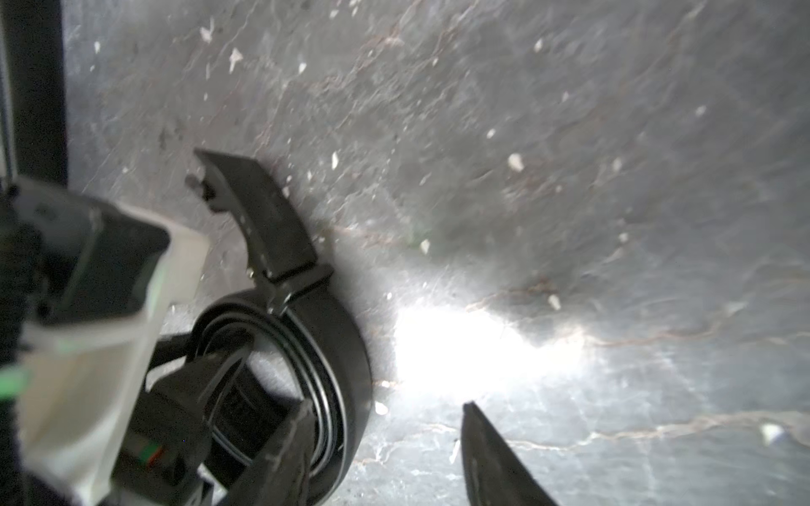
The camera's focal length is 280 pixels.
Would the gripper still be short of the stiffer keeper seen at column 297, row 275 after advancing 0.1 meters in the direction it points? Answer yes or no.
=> no
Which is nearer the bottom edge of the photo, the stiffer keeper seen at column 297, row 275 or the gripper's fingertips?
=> the gripper's fingertips
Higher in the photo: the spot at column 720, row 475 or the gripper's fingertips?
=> the gripper's fingertips
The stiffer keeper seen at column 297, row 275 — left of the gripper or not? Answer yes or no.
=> yes
